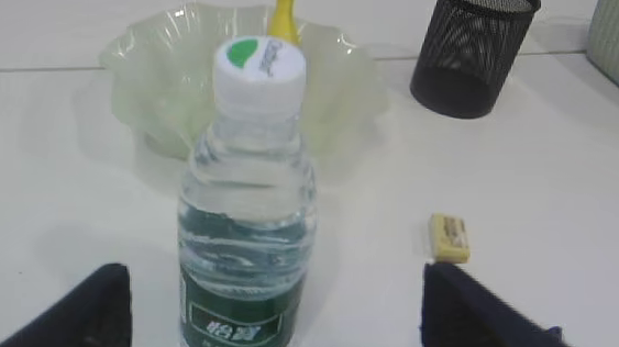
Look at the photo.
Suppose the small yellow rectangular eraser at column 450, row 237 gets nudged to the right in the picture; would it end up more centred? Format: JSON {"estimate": "no"}
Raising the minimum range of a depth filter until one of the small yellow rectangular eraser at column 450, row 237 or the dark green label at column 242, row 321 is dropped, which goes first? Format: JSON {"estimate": "the dark green label"}
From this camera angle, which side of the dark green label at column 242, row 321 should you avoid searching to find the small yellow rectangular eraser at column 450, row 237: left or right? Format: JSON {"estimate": "left"}
